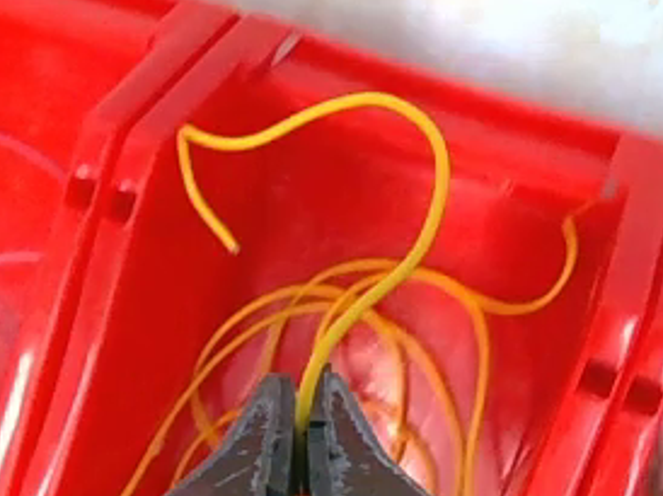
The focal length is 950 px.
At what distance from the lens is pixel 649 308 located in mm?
196

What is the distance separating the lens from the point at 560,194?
231 mm

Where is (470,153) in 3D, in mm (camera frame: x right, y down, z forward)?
(34, -23, 233)

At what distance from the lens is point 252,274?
0.287 meters

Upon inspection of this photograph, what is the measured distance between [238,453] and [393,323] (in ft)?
0.574

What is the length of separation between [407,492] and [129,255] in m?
0.135

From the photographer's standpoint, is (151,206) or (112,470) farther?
(112,470)

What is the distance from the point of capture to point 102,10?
0.853 ft

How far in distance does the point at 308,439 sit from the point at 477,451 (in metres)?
0.169

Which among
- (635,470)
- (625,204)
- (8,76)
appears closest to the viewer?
(635,470)

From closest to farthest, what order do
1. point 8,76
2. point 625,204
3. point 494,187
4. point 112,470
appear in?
point 625,204, point 112,470, point 494,187, point 8,76

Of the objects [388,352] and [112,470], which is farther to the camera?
[388,352]

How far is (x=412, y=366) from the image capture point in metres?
0.277

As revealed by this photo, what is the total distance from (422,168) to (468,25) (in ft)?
0.145

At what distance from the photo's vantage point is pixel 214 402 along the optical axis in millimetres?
289

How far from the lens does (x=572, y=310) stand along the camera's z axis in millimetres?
264

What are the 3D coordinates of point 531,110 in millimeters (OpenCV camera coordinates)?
(50, -35, 239)

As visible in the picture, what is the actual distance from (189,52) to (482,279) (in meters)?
0.104

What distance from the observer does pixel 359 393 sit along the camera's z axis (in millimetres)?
280

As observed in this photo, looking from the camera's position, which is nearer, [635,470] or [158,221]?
[635,470]

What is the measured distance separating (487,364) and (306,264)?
0.061 meters

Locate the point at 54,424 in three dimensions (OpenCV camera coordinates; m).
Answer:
(-0.065, 0.041, 0.222)

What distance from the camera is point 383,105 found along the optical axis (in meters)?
0.239
